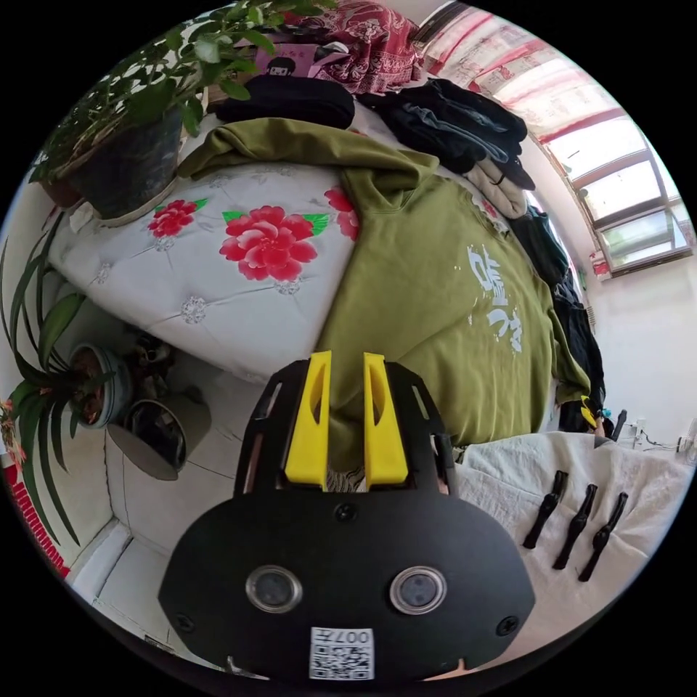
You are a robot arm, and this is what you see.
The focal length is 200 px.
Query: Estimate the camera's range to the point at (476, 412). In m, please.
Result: 0.282 metres
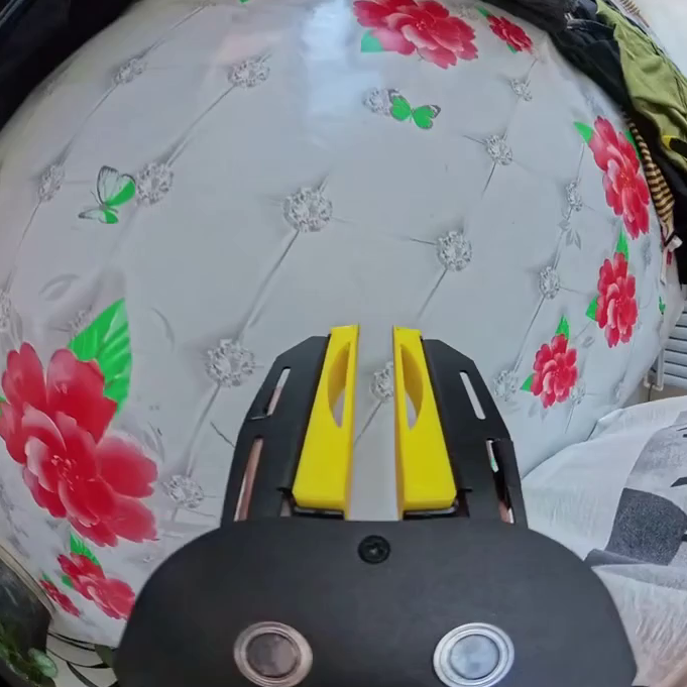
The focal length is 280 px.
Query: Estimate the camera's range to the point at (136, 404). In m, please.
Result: 0.174 metres
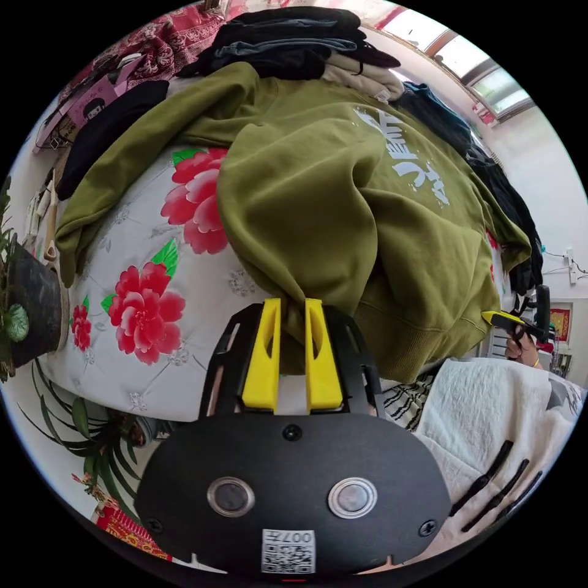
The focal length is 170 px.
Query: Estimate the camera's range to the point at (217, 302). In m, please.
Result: 0.181 metres
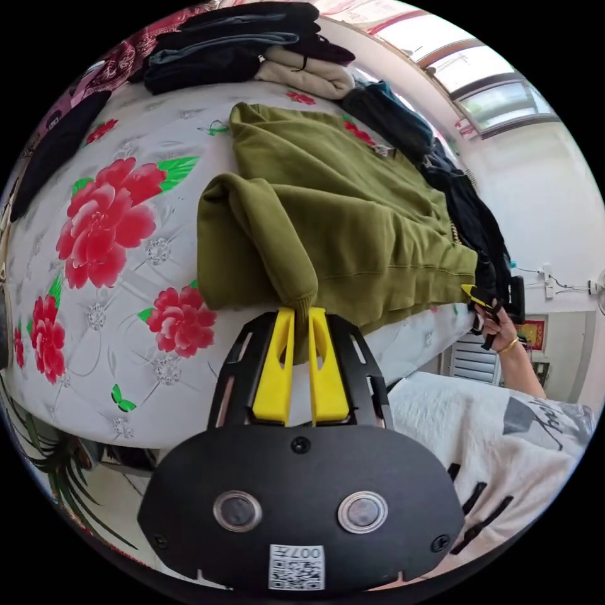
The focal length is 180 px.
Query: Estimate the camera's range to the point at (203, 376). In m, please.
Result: 0.167 metres
